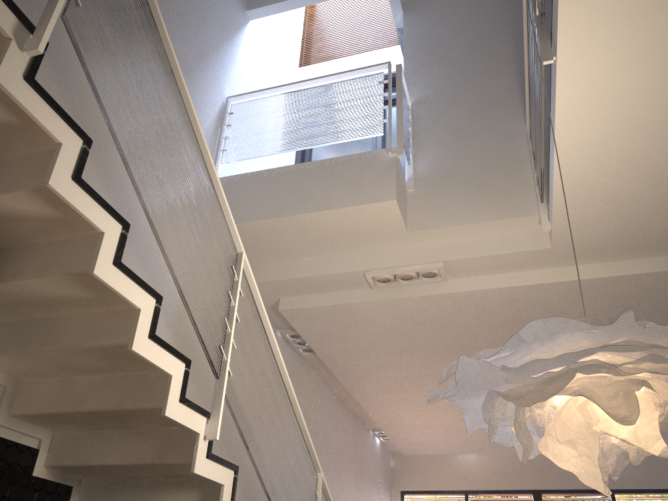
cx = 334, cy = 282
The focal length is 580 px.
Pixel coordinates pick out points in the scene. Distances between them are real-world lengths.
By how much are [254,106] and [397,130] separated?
142 cm

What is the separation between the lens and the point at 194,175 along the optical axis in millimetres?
2698

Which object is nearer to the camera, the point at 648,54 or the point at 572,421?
the point at 572,421

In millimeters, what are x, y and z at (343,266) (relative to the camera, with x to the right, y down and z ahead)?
(80, -133, 4869)

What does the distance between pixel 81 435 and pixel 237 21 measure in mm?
4509

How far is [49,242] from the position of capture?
7.43ft

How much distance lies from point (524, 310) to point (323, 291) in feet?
5.77

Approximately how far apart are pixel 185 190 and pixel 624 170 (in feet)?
8.78

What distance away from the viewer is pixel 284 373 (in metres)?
3.48

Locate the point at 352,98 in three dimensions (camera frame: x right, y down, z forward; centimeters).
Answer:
(16, -154, 484)

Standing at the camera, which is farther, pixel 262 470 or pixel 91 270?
pixel 262 470

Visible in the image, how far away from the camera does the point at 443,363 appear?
6.20 m

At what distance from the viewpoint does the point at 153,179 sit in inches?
93.3

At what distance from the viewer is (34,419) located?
2.70 m

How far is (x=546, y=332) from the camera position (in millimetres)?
1711

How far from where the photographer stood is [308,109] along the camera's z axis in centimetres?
494

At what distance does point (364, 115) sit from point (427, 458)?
7.23m

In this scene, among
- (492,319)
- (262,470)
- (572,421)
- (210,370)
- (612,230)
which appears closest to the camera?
(572,421)

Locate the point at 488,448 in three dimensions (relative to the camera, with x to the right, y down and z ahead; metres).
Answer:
(2.49, 2.68, 9.32)

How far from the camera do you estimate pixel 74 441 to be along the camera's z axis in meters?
2.85

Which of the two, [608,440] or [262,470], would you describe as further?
[262,470]

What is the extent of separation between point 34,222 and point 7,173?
0.20 metres

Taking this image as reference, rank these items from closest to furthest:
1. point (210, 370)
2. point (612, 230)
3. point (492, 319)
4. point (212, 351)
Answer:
point (212, 351) → point (612, 230) → point (210, 370) → point (492, 319)
